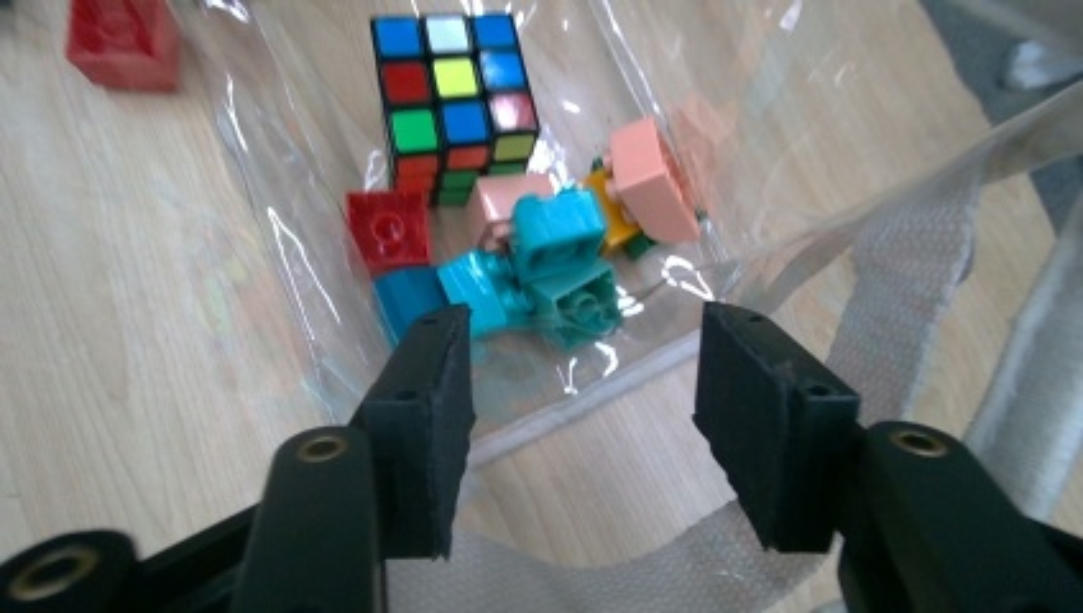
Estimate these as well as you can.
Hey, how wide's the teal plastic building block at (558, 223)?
0.037 m, roughly.
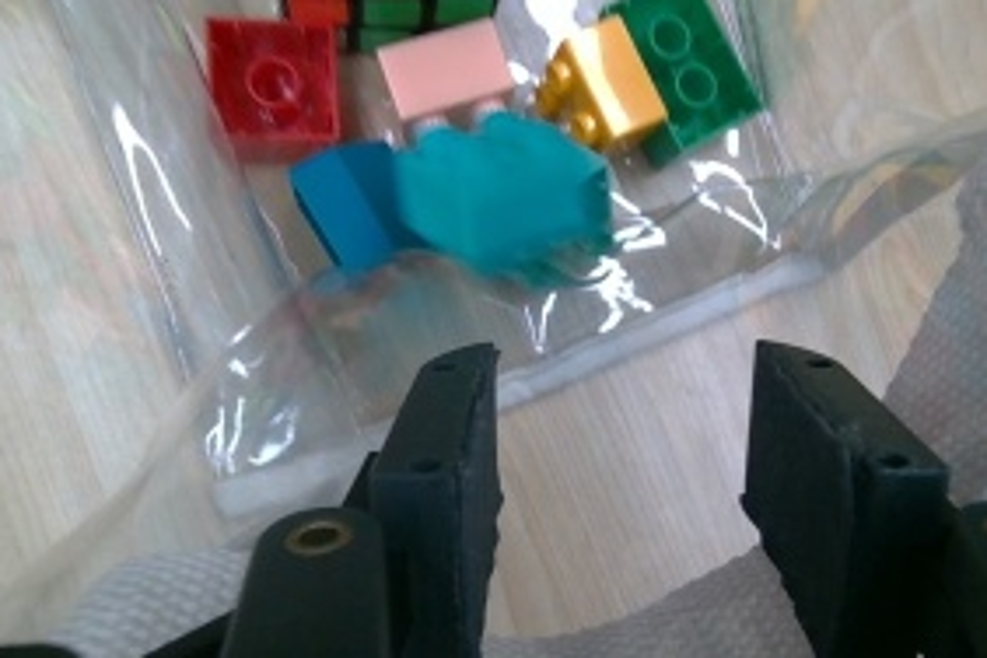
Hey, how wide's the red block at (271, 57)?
0.030 m, roughly.
